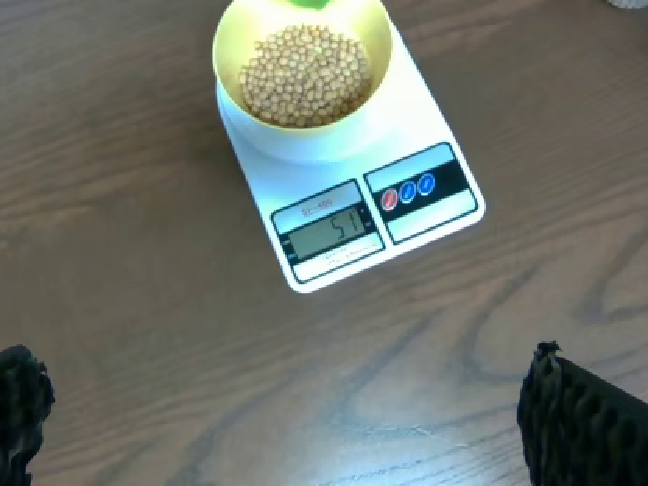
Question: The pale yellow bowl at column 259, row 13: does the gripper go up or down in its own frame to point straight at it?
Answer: Move up.

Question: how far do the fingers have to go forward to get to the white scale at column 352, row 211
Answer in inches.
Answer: Close to 10.0in.

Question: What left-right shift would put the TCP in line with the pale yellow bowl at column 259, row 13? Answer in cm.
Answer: Looks like 2.1cm left.

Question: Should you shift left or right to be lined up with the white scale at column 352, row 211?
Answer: right

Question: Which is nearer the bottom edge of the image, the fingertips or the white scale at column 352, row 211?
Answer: The fingertips are nearer the bottom of the image than the white scale at column 352, row 211.

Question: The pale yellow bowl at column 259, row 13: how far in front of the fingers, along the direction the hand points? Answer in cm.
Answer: 31.4cm more.

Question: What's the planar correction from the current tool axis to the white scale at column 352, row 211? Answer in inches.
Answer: You'd move 1.8in right and 3.6in down.

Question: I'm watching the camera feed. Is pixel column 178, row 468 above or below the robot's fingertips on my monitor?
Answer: Pixel column 178, row 468 appears below the robot's fingertips in the image.

